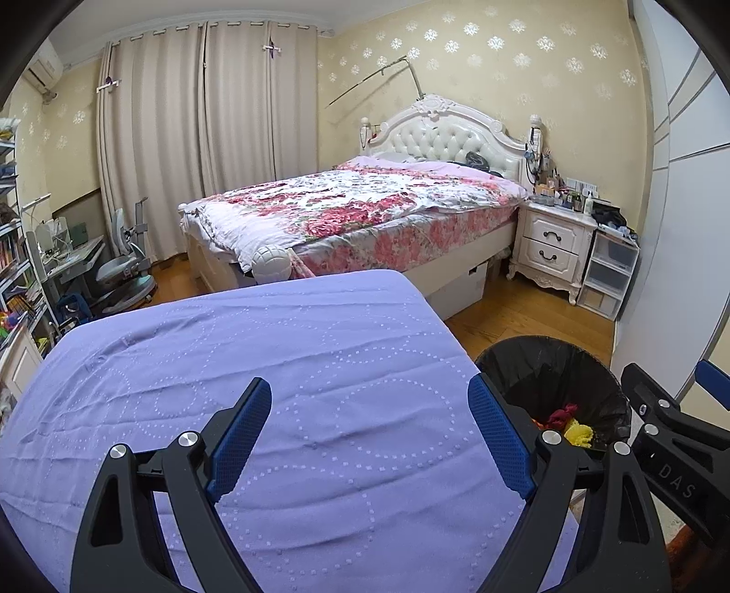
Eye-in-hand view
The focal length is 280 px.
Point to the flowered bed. (365, 210)
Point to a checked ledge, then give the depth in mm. checked ledge not found
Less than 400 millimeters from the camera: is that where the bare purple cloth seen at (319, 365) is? yes
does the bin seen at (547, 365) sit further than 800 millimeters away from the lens no
